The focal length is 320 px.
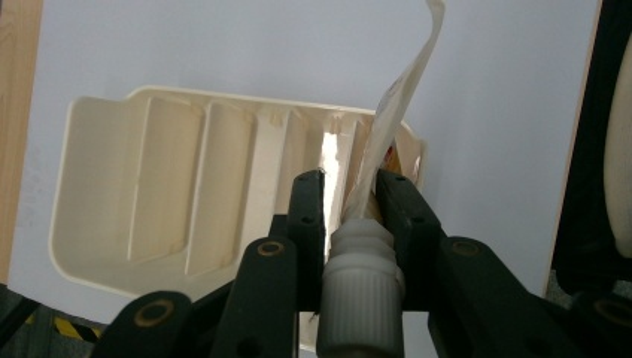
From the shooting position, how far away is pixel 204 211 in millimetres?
239

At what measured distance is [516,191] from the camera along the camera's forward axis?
239 mm

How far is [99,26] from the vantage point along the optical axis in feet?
1.034

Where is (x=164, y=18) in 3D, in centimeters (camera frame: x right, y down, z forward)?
(-14.1, -15.0, 30.0)

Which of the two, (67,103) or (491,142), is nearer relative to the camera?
(491,142)

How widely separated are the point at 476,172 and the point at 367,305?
211mm

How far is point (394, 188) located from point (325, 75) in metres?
0.195

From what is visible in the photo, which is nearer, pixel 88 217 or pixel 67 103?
pixel 88 217

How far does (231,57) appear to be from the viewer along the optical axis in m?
0.286

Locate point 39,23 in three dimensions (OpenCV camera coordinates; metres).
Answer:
(-0.286, -0.161, 0.332)

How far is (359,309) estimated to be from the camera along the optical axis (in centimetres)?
6.8

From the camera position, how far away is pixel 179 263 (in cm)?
26.3

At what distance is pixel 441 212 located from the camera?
250 millimetres

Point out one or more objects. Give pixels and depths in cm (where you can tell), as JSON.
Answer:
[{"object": "soft pouch", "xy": [403, 96]}, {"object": "cream tray", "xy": [172, 172], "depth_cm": 26.7}]

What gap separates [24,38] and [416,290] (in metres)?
0.480

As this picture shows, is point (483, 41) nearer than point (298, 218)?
No

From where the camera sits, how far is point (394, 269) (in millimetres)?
76

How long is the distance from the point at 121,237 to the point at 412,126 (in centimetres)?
24.9
